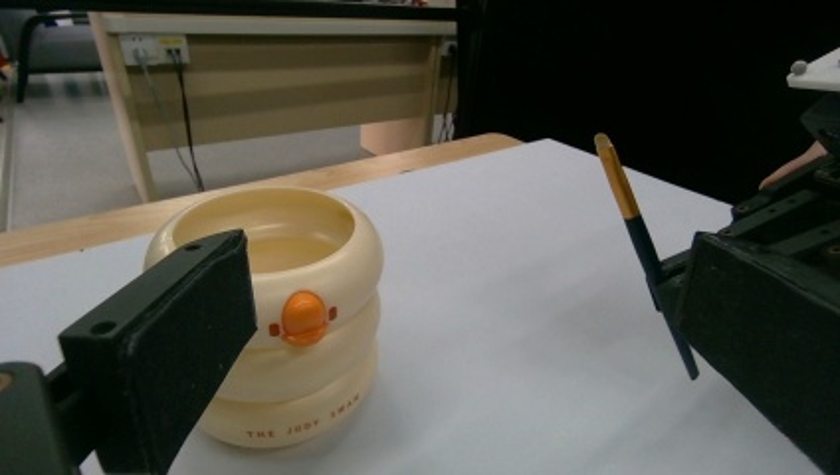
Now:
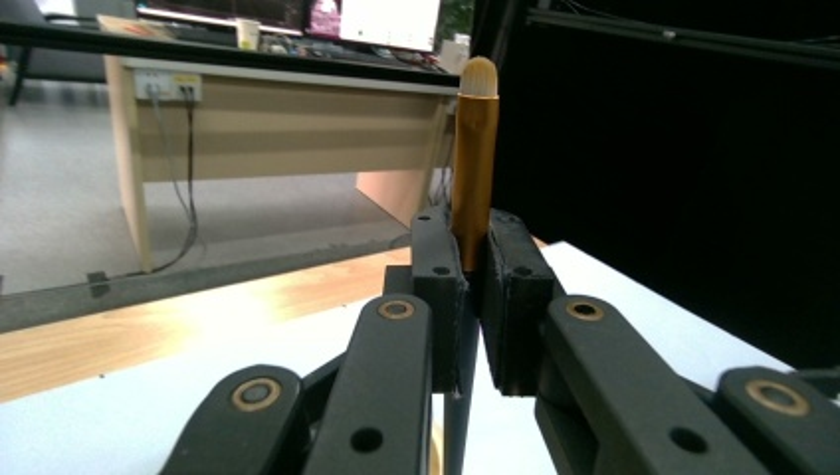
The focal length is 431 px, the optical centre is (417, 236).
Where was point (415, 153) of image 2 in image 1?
[413, 100]
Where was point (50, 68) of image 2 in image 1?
[49, 60]
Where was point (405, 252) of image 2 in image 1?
[383, 159]
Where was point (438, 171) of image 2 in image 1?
[439, 117]
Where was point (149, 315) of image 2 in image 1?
[132, 215]
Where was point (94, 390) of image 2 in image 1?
[74, 260]
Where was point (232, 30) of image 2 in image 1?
out of view
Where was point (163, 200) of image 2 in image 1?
[172, 175]
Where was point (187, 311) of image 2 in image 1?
[166, 210]
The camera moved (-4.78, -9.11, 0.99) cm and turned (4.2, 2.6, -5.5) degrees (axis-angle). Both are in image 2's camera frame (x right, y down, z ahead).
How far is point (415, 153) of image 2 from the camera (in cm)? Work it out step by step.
In image 1: (413, 100)
Lens distortion: small
Without the rotation = (413, 100) rotated by (-4.2, -2.6, 5.5) degrees = (405, 133)
Shift in y = 133 - 153 = -20 px
Pixels from centre = 133 - 236 = -103 px
Depth = (focal length × move down - pixels from centre × move ahead) / shift = (431 × (-9.11) - (-103) × 0.99) / (-20) = (-3926.41 - (-101.97)) / (-20) = -3824.44 / (-20) = 191.2 cm
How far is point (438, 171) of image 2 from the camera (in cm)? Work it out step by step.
In image 1: (439, 117)
Lens distortion: small
Without the rotation = (439, 117) rotated by (-4.2, -2.6, 5.5) degrees = (429, 152)
Shift in y = 152 - 171 = -19 px
Pixels from centre = 152 - 236 = -84 px
Depth = (focal length × move down - pixels from centre × move ahead) / shift = (431 × (-9.11) - (-84) × 0.99) / (-19) = (-3926.41 - (-83.16)) / (-19) = -3843.25 / (-19) = 202.3 cm
